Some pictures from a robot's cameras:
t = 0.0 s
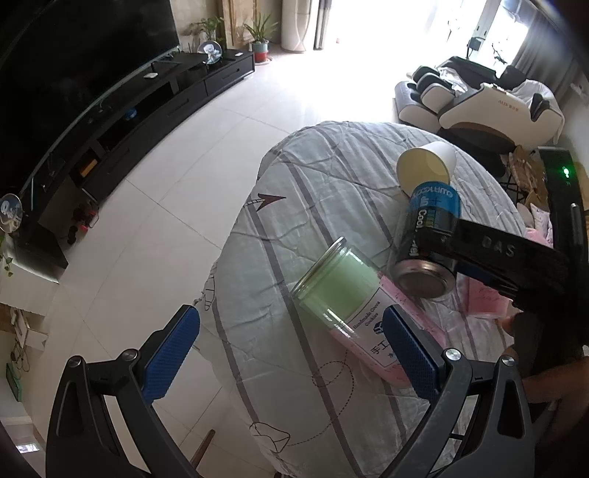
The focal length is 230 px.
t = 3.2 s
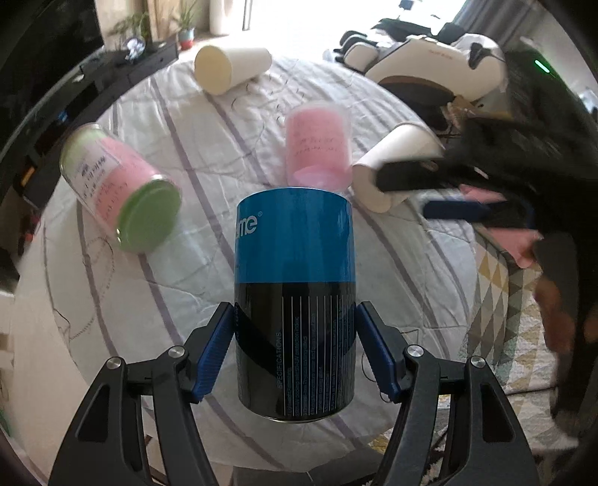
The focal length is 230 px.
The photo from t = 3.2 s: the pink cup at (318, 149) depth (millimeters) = 168
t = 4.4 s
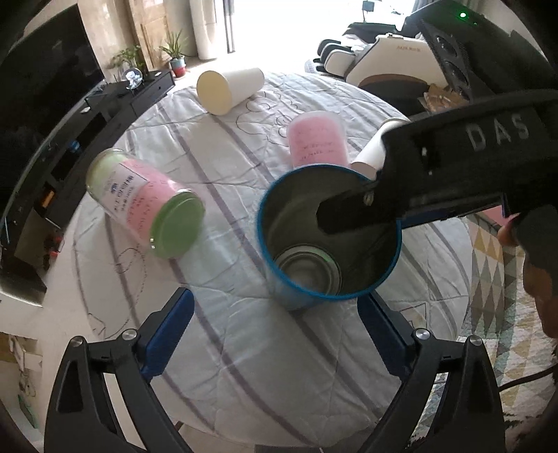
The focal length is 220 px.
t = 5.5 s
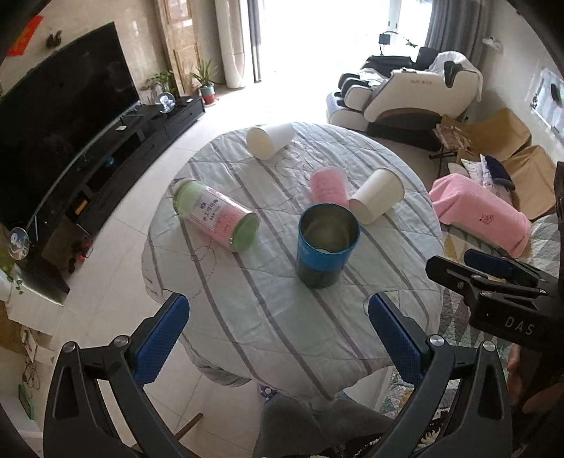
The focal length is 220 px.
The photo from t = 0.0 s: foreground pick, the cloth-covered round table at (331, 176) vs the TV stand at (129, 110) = cloth-covered round table
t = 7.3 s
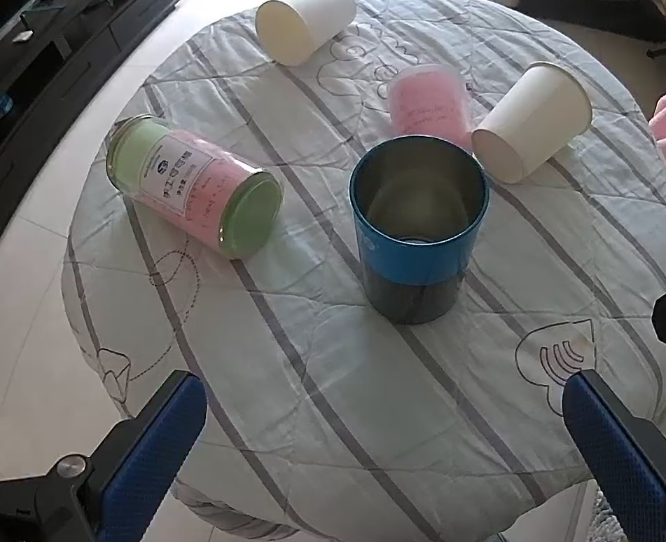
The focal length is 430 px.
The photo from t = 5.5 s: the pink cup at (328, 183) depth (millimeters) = 324
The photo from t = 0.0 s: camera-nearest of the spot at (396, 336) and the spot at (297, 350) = spot at (396, 336)
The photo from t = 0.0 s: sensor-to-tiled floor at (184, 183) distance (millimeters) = 1074
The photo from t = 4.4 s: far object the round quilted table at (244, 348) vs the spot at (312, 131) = spot at (312, 131)
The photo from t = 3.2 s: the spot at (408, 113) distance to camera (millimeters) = 295
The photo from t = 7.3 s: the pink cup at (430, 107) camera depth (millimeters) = 285
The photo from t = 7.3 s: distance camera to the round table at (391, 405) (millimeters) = 253
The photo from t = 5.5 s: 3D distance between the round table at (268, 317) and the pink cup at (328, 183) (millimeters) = 215
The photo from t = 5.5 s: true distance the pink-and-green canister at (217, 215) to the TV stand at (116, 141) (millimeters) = 1467
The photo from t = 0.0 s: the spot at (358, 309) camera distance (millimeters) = 146
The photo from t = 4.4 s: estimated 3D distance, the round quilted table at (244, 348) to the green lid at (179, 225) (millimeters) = 113
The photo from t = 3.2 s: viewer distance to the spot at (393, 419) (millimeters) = 151
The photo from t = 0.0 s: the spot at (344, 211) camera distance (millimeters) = 240
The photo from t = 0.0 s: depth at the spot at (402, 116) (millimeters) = 1326
